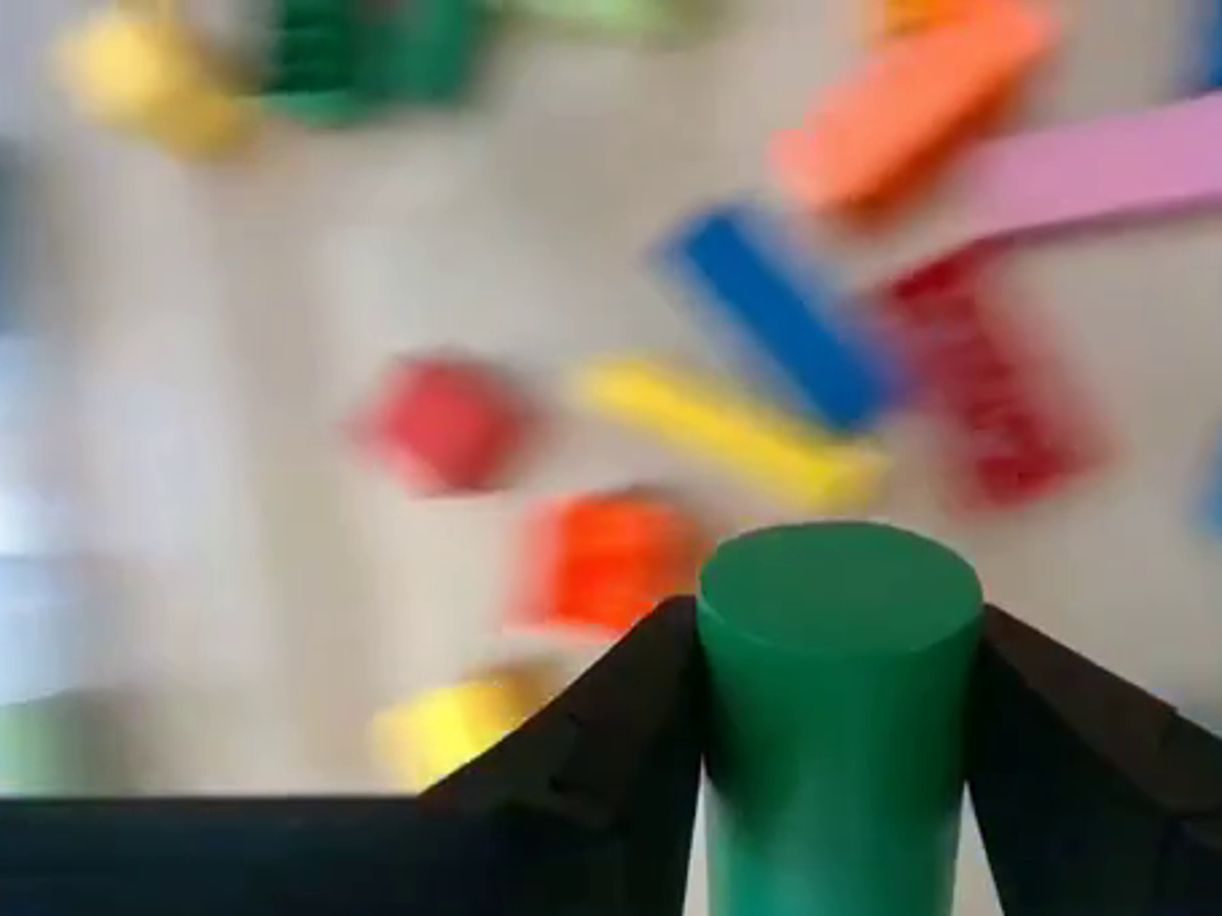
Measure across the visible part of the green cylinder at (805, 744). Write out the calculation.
True size: about 2.6 cm
Endpoints: (713, 744), (960, 744)
Apparent size = 960 - 713 = 247 px
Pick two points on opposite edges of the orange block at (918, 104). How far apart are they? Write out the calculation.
True size: about 2.9 cm
Endpoints: (876, 56), (952, 142)
Apparent size = sqrt((952 - 876)^2 + (142 - 56)^2) = 115 px
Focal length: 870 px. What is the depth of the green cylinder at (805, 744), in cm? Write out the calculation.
Distance = focal length * true size / apparent size = 870 * 2.6 / 247 = 9.2 cm
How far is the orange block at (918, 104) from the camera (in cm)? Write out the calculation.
Distance = focal length * true size / apparent size = 870 * 2.9 / 115 = 21.9 cm
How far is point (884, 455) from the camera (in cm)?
24.0
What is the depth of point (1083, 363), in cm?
22.9
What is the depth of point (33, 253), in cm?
30.6
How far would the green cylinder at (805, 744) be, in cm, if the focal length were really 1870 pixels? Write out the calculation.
Distance = focal length * true size / apparent size = 1870 * 2.6 / 247 = 19.7 cm
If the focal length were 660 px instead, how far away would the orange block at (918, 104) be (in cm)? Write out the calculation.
Distance = focal length * true size / apparent size = 660 * 2.9 / 115 = 16.6 cm
